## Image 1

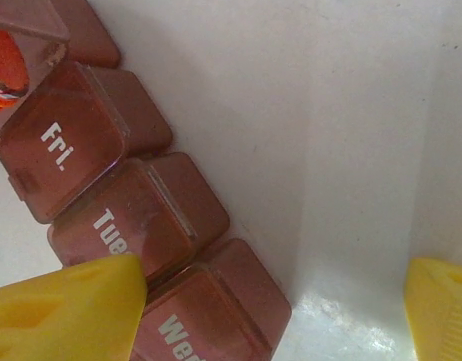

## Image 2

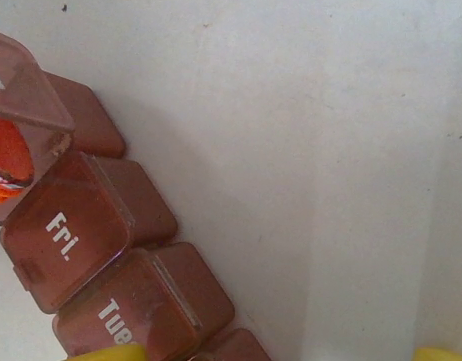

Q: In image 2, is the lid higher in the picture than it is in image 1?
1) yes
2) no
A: 2
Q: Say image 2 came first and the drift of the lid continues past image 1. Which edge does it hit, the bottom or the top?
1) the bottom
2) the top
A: 2
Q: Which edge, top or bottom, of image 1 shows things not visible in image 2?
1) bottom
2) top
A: 1
